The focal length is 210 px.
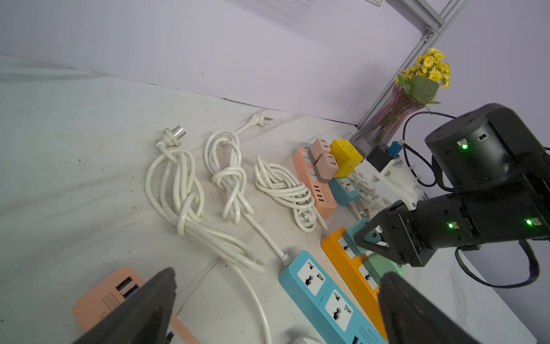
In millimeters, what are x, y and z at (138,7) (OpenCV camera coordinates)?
(-237, -269, 365)

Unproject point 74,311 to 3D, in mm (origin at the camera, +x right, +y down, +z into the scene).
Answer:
(-173, 112, 191)

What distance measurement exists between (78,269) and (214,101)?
1.332ft

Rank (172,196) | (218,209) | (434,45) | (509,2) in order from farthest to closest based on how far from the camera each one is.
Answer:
1. (434,45)
2. (509,2)
3. (218,209)
4. (172,196)

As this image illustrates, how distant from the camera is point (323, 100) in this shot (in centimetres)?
69.2

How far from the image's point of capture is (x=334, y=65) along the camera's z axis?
1.987 ft

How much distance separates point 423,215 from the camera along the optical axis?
0.891ft

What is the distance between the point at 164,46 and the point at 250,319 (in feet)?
1.549

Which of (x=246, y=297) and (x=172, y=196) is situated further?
(x=172, y=196)

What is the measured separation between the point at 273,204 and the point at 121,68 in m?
0.394

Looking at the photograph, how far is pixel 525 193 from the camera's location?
0.641 ft

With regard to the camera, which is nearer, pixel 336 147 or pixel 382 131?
pixel 336 147

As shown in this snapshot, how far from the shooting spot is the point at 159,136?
1.259ft

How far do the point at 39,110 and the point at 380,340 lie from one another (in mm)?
565

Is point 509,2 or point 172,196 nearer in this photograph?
point 172,196

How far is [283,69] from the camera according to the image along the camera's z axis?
554 mm

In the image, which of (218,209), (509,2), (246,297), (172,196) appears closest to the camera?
(246,297)

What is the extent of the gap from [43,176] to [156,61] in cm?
28.0

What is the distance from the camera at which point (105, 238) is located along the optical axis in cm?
25.2

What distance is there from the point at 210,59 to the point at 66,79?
0.256 metres

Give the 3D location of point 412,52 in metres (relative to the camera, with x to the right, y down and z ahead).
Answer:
(0.463, -0.379, 0.686)

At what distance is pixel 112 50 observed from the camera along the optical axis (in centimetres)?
39.5

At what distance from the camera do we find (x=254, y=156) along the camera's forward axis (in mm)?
458
